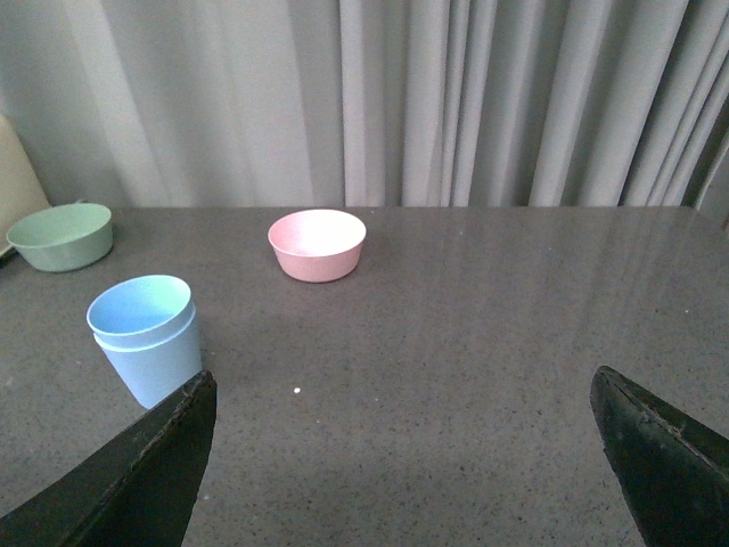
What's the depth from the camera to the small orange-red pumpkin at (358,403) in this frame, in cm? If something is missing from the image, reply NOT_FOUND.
NOT_FOUND
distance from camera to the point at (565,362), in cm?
Close to 42.7 cm.
